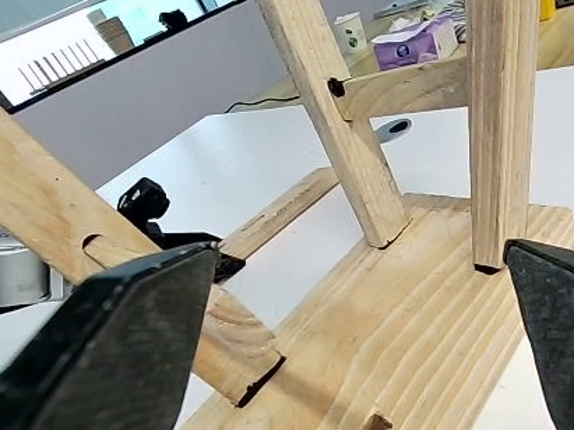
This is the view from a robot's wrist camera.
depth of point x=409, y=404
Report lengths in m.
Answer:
about 0.191m
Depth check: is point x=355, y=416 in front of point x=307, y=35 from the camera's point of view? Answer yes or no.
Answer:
yes
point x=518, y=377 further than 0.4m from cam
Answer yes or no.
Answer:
no
